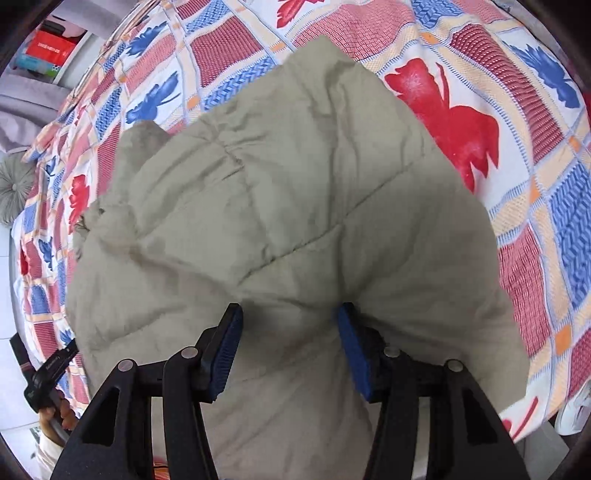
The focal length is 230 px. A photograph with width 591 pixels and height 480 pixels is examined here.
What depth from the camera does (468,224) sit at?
8.5 centimetres

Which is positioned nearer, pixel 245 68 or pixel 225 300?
pixel 225 300

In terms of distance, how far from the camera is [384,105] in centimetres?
9.7

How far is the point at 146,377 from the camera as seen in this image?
0.06 metres

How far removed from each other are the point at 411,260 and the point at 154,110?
36.4 centimetres

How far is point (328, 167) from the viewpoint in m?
0.10

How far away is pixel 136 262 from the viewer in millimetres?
130

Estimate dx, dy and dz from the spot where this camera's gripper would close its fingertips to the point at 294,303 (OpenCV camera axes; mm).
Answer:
(2, -11, -20)

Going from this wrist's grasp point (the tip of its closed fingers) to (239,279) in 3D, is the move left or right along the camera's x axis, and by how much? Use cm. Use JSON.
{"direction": "left", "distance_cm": 2.6}

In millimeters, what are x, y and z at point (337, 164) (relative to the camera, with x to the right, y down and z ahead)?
(23, -42, 103)

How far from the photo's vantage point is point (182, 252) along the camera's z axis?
123mm

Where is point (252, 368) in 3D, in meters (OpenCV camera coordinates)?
(-0.020, 0.064, 0.112)

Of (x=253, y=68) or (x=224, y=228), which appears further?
(x=253, y=68)

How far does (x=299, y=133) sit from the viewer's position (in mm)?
104

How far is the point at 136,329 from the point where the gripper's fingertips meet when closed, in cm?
11.4

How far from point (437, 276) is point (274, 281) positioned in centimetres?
8.0

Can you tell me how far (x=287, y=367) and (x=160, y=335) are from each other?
8.6 cm

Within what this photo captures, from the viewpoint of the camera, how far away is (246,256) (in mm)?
111

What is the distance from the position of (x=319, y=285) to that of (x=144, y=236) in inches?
4.69

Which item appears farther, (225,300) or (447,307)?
(225,300)

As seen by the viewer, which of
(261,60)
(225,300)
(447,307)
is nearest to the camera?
(447,307)

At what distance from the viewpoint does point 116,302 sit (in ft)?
0.42

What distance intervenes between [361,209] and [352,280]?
0.04 meters

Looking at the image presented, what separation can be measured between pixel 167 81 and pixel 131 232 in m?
0.28

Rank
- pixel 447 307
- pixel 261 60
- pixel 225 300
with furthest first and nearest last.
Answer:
pixel 261 60
pixel 225 300
pixel 447 307

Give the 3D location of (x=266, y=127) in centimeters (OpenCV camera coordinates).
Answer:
(-1.2, -6.7, 11.0)

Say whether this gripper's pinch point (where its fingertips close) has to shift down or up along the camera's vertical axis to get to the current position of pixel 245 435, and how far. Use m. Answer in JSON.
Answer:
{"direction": "down", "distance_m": 0.071}
